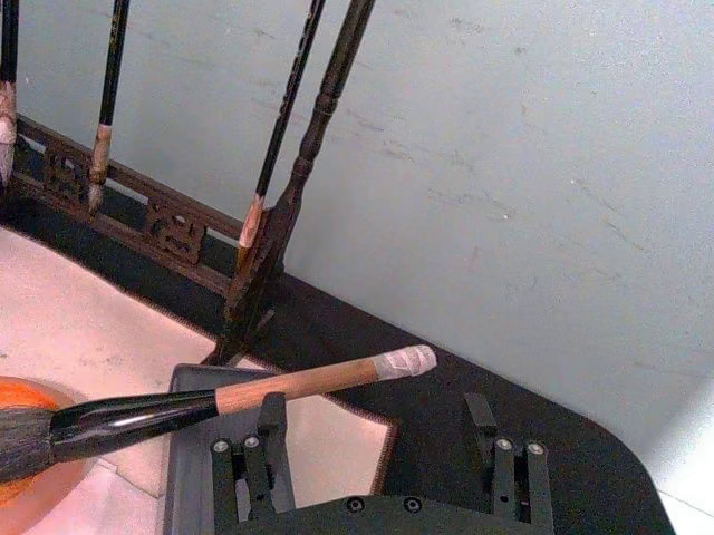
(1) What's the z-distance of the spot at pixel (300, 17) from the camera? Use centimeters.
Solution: about 39.6 cm
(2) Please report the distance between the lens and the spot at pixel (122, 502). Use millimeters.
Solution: about 220 mm
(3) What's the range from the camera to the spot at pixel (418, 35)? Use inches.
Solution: about 14.8 in
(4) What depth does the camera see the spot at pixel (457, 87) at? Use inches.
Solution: about 15.0 in
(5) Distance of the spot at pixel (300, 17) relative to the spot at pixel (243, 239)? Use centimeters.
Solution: about 23.6 cm
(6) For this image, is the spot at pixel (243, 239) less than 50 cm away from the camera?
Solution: yes
